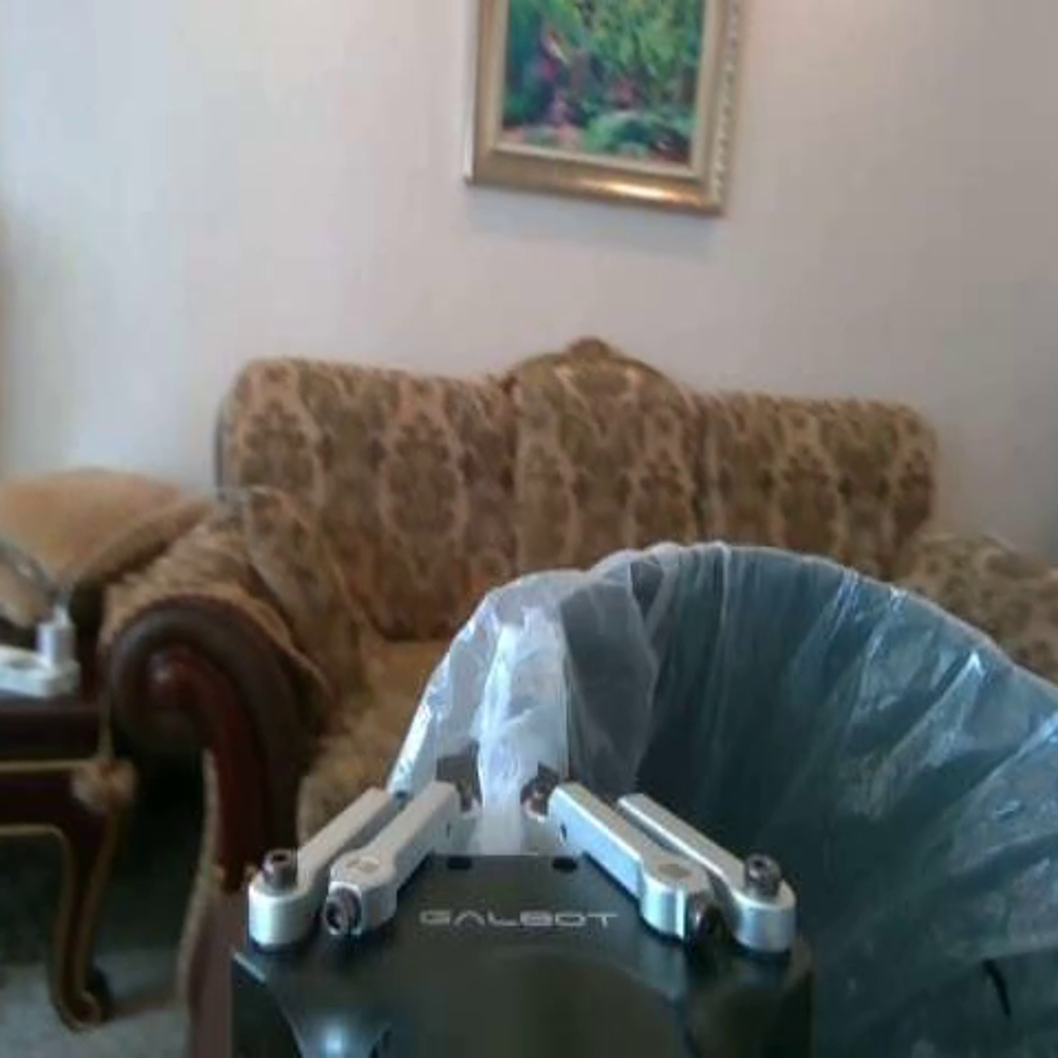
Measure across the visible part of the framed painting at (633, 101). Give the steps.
Real size ≈ 78.1 cm
Opposite edges: (474, 92), (733, 107)
Apparent size = sqrt((733 - 474)^2 + (107 - 92)^2) = 259 px
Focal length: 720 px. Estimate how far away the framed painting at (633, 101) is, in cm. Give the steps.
Depth = focal length * real size / apparent size = 720 * 78.1 / 259 = 217.1 cm
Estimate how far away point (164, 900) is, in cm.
151.5
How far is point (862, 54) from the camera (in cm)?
218.1
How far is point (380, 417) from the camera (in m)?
1.765
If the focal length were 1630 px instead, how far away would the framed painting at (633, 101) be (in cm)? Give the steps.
Depth = focal length * real size / apparent size = 1630 * 78.1 / 259 = 491.5 cm
